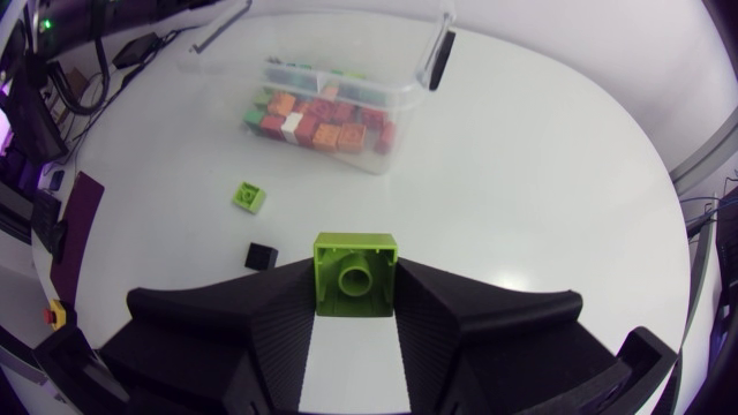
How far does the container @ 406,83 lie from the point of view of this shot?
It's 165 millimeters away.
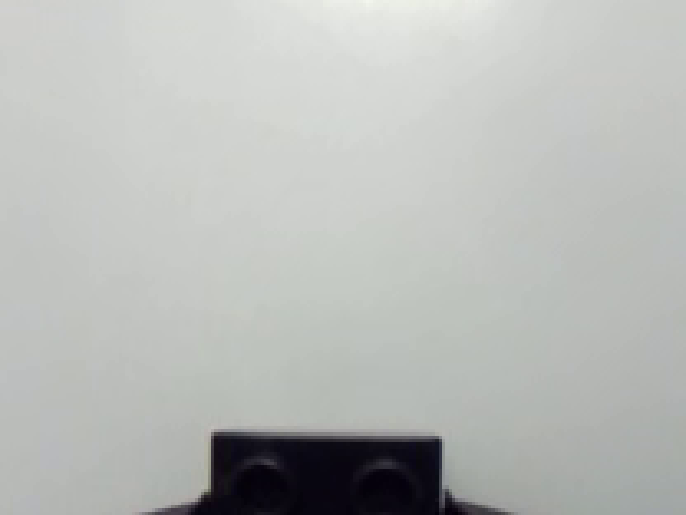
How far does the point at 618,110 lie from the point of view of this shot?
It's 126 millimeters away.
